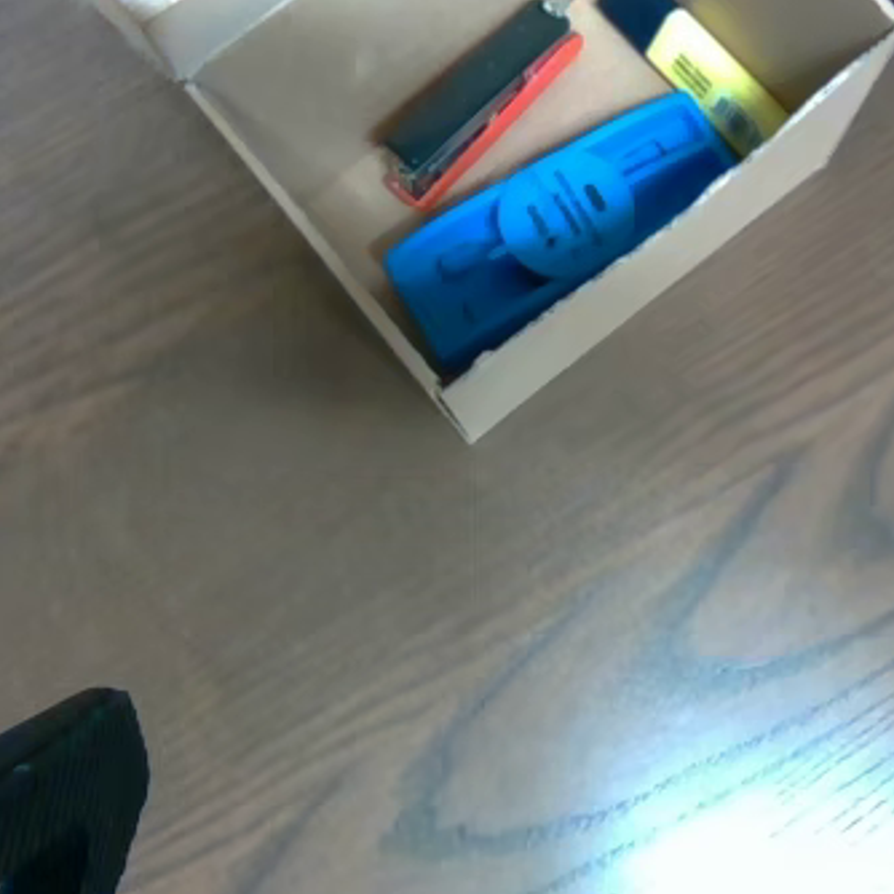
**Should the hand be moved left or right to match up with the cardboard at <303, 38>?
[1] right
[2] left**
[2]

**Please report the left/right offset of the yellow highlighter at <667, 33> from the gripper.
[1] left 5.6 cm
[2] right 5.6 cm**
[2]

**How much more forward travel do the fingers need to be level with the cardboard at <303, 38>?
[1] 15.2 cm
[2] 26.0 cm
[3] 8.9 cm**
[2]

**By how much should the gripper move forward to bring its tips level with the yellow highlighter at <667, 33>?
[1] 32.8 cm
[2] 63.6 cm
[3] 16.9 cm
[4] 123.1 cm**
[1]

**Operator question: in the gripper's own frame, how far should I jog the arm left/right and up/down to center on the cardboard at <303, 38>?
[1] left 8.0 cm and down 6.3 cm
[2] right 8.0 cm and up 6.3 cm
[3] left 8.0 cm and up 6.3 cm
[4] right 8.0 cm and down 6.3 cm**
[3]

